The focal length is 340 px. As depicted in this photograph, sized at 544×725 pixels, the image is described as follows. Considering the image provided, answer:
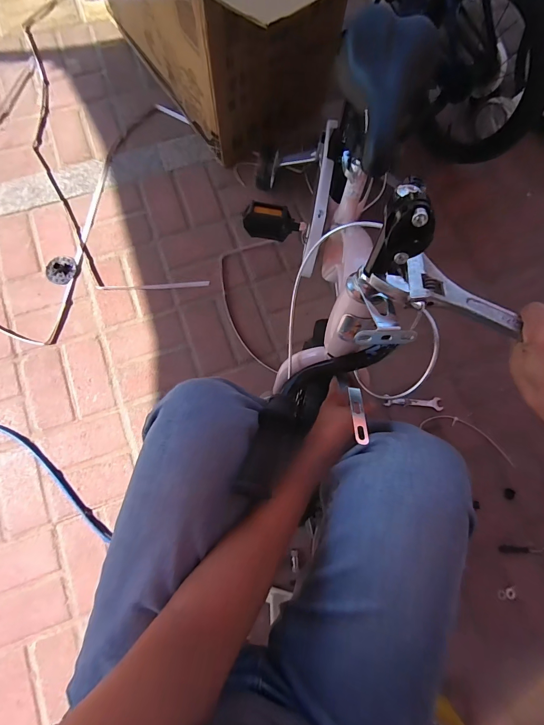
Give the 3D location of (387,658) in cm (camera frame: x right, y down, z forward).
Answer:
(10.5, 26.8, 30.6)

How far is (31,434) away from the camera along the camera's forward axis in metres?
0.787

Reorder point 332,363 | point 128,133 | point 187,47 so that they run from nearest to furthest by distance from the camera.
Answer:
point 332,363
point 187,47
point 128,133

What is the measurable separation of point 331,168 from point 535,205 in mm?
688

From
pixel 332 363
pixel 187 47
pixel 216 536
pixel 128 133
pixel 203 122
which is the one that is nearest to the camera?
pixel 216 536

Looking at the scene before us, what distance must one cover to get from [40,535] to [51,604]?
0.140 metres

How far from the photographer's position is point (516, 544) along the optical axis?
0.779 meters

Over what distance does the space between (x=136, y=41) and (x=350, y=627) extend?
133.7 centimetres

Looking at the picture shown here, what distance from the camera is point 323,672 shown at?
0.331 m

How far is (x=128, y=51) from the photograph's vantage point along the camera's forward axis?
0.966 metres

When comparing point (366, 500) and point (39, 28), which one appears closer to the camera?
point (366, 500)

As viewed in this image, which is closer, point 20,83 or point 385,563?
point 385,563

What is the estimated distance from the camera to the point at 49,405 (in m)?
0.807

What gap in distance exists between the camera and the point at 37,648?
0.694m

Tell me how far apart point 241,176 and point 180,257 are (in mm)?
289

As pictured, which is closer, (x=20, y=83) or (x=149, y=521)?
(x=149, y=521)

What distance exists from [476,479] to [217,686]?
2.495ft

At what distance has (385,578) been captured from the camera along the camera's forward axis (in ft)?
1.022

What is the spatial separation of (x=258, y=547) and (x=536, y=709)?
0.892m

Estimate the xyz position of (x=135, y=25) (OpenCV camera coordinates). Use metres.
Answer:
(-0.345, -0.854, 0.856)

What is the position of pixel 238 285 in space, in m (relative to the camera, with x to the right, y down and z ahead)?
(-0.088, -0.202, 0.887)

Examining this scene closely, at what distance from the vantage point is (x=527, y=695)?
2.402ft

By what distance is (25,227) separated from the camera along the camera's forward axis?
0.869 m
